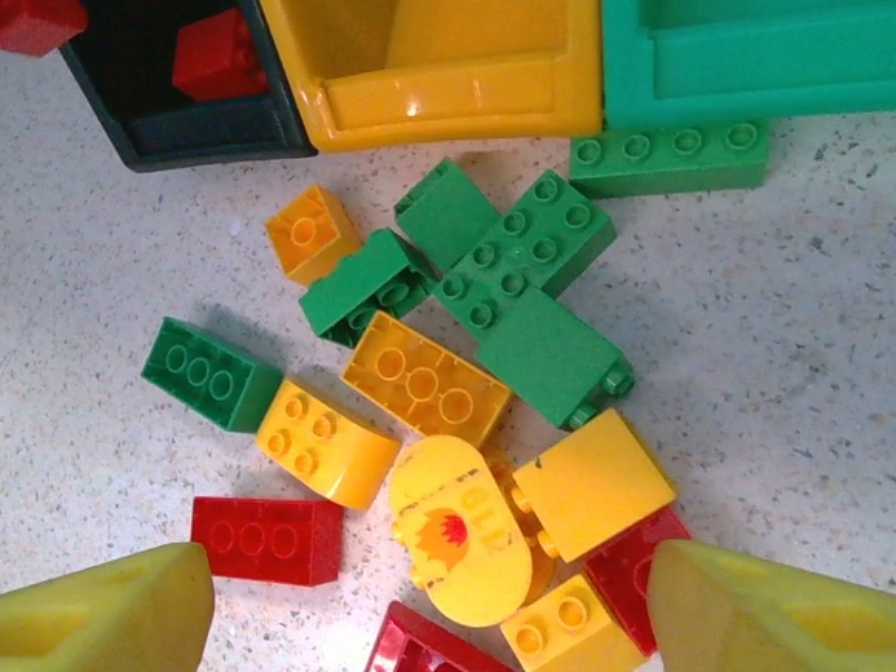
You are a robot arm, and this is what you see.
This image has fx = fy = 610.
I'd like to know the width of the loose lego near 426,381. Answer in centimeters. It's about 3.2 centimeters across.
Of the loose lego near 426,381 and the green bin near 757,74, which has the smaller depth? The green bin is closer.
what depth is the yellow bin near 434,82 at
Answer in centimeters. 22.0 centimeters, roughly.
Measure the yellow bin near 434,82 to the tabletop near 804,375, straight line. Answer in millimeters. Straight line: 161 millimeters.
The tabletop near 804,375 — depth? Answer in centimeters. 19.0 centimeters from the camera.
